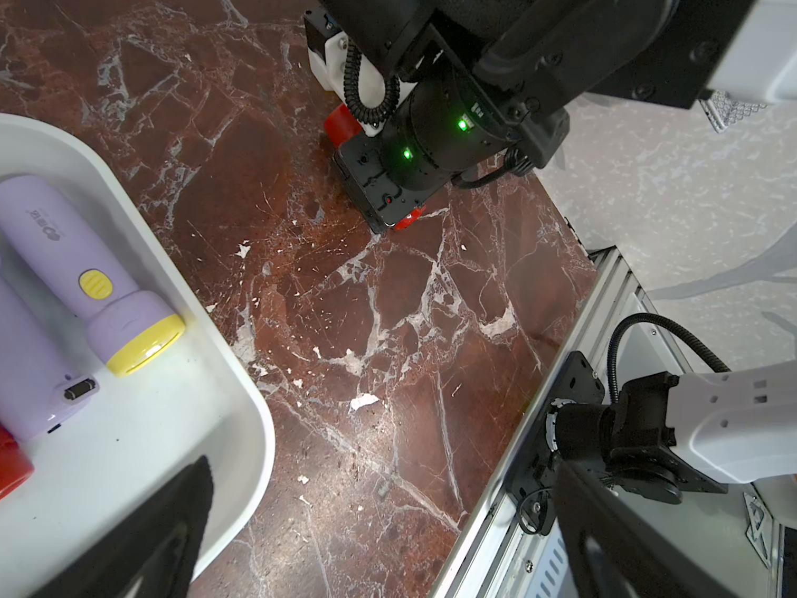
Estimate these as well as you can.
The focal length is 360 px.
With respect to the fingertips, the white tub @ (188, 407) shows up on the left side of the frame.
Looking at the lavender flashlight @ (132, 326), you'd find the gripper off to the right in this shot.
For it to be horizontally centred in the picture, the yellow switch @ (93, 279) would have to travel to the right.
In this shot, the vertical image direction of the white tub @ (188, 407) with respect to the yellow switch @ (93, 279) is down.
